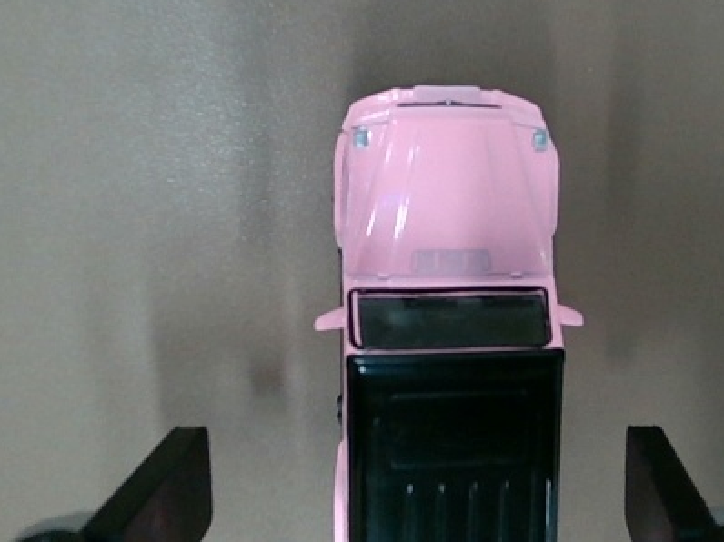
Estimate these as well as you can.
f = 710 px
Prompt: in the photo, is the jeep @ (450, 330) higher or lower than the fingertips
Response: The jeep @ (450, 330) is higher in the photo.

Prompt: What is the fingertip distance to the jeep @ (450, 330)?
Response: That's about 1.6 inches.

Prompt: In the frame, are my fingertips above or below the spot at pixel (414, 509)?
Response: The fingertips appear above the spot at pixel (414, 509) in the frame.

